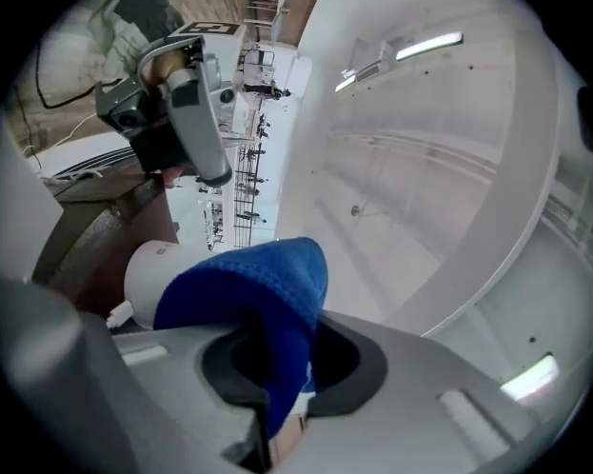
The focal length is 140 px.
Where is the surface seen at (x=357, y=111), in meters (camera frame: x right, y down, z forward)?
(1.664, -3.448, 3.017)

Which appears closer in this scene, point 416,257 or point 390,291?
point 416,257

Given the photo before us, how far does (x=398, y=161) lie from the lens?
84.92 inches

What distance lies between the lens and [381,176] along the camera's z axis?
255.7 cm

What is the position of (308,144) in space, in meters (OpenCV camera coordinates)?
(0.444, -3.396, 4.702)

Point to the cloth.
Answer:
(269, 289)

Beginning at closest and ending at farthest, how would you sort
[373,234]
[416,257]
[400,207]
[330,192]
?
[416,257] → [400,207] → [373,234] → [330,192]

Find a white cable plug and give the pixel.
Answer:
(117, 318)

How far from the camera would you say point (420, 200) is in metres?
1.82

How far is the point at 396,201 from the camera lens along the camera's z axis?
2248 millimetres

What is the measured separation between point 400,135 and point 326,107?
337.0 centimetres

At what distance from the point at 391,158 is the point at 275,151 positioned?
430.2cm

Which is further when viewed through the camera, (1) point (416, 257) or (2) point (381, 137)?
(2) point (381, 137)

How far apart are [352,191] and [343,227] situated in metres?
0.94

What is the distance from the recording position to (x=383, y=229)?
98.77 inches

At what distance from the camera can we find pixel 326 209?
14.012 ft

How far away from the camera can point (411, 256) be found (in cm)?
193.8

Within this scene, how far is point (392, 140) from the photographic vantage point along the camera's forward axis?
2164 mm

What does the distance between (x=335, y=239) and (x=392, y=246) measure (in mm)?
1650
